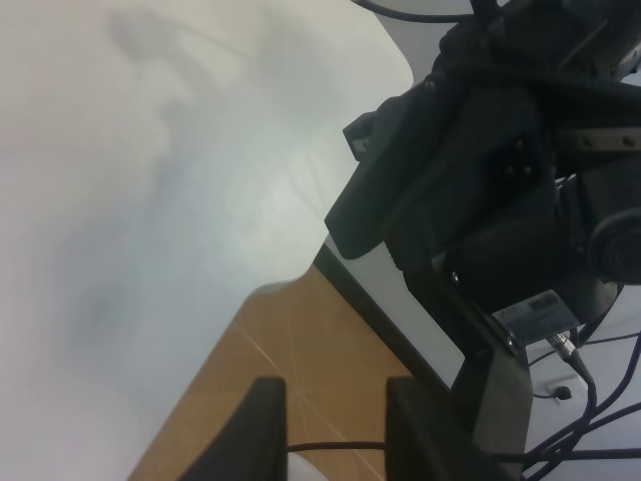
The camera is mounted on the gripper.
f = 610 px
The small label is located 14 inches from the end effector's fingertips.
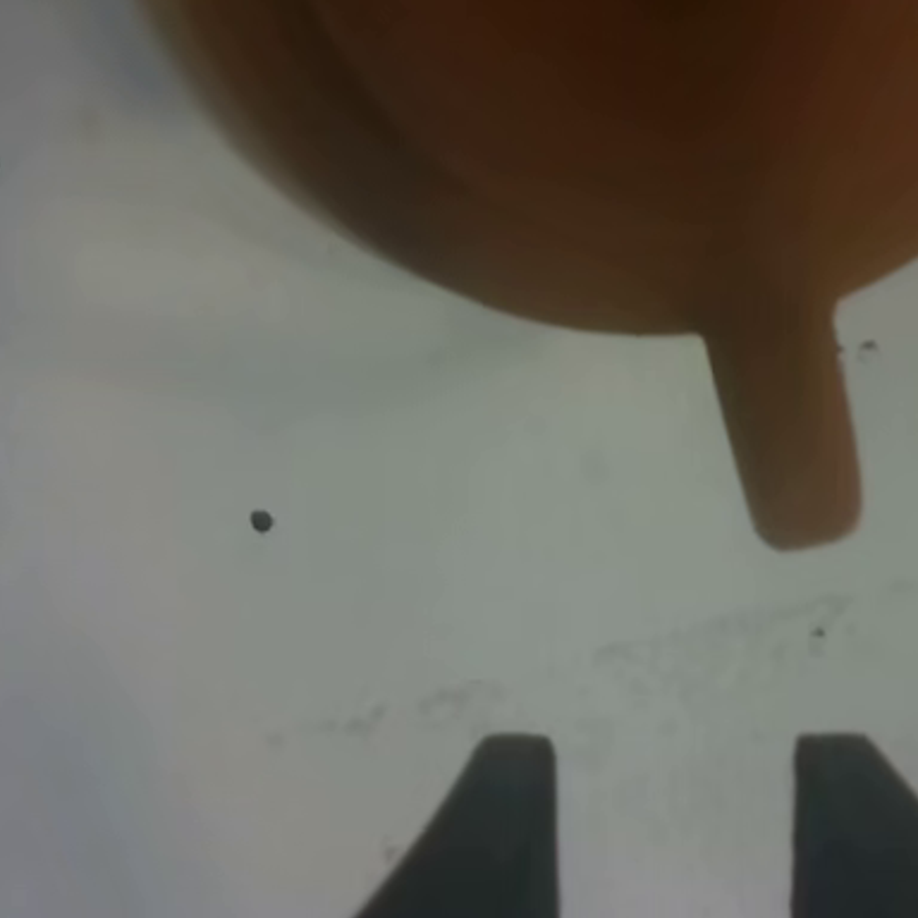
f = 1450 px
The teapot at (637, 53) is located 2 inches from the end effector's fingertips.
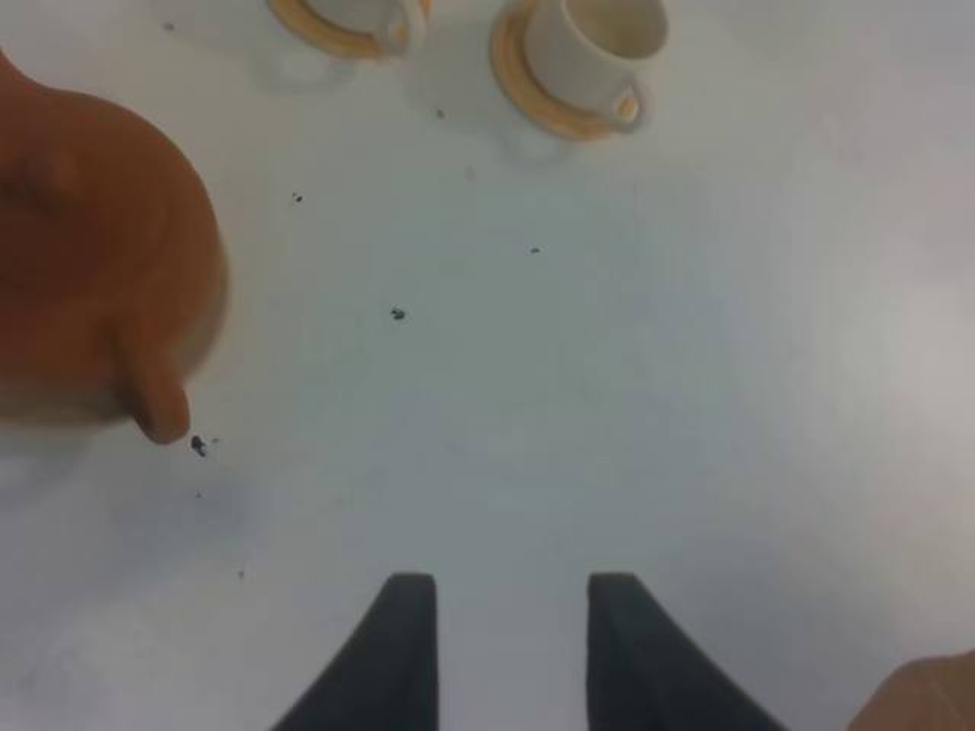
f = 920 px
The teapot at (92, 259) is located 7 inches from the end effector's fingertips.
